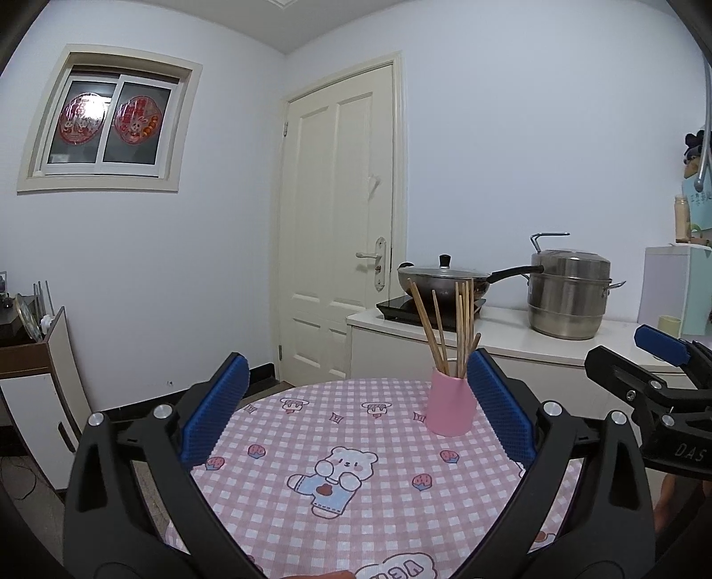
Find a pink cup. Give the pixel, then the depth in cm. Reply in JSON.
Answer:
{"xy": [448, 405], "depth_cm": 36.0}

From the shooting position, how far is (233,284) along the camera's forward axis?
1.605 meters

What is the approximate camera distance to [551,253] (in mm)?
640

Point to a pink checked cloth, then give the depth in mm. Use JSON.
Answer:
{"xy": [338, 468], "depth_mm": 298}

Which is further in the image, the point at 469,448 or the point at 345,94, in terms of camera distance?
the point at 345,94

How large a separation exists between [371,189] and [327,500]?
4.193ft

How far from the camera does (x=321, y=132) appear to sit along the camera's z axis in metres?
1.486

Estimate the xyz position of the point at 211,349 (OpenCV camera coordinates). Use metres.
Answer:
(-0.910, 0.462, 1.493)

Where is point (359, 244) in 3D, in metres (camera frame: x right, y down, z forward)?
(0.006, -0.154, 1.378)

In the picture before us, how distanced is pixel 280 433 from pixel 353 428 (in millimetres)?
116

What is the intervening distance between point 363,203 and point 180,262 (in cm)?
106.0

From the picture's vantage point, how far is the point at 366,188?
133.1 centimetres

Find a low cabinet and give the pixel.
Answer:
[31, 383]

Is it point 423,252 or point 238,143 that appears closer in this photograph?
point 423,252

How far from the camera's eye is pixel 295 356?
1.733m

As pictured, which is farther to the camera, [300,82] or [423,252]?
[300,82]

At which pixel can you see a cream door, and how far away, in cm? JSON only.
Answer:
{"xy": [343, 232], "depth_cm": 143.5}

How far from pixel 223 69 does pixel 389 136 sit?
1248 mm

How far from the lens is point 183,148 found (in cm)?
122.0

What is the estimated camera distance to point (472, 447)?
326 millimetres

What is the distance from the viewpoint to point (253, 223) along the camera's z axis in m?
1.679
